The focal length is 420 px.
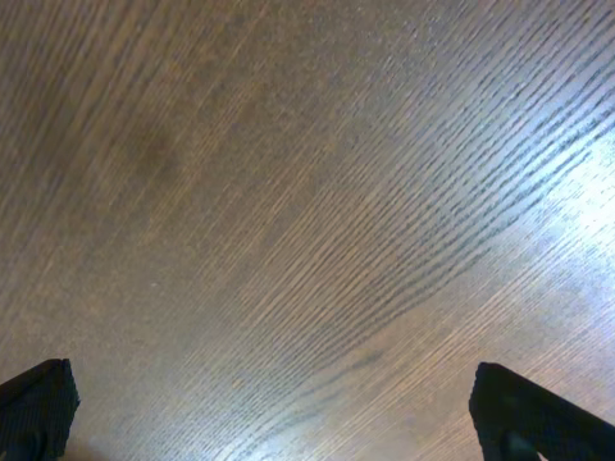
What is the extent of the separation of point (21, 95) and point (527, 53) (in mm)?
209

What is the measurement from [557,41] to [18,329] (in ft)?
0.940

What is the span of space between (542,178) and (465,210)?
35 millimetres

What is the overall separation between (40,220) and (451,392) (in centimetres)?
23.4

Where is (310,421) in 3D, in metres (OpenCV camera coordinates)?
(0.001, 0.112, 0.244)

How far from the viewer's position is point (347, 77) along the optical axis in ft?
0.560

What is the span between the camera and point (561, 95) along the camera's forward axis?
18.0 cm

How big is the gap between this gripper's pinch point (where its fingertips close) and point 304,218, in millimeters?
107

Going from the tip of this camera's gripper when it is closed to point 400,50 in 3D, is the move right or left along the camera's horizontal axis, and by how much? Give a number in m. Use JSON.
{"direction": "right", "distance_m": 0.046}

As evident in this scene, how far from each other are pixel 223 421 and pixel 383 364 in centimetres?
10.0

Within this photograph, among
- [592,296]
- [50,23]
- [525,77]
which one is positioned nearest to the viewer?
[50,23]

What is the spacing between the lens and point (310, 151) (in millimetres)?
182

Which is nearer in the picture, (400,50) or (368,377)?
(400,50)

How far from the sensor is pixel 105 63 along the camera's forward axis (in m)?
0.162

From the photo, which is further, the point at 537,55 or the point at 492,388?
the point at 537,55

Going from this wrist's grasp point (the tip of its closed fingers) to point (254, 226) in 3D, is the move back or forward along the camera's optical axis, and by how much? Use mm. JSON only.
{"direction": "forward", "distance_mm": 99}

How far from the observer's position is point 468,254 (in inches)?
8.12

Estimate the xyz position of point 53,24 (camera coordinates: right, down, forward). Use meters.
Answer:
(-0.101, -0.082, 0.155)

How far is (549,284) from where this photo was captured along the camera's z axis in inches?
8.48

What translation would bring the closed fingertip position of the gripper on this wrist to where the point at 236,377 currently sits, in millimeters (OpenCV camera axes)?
(-31, 47, 133)

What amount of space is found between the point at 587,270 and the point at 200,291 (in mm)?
189

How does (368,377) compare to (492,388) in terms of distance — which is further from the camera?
(368,377)

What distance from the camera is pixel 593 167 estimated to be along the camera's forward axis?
19.3cm

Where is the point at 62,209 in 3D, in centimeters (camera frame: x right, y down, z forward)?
(-11.5, -1.0, 18.5)

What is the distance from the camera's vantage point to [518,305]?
219mm

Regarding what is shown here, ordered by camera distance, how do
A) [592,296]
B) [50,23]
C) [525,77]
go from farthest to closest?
[592,296]
[525,77]
[50,23]

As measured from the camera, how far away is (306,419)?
24.3cm
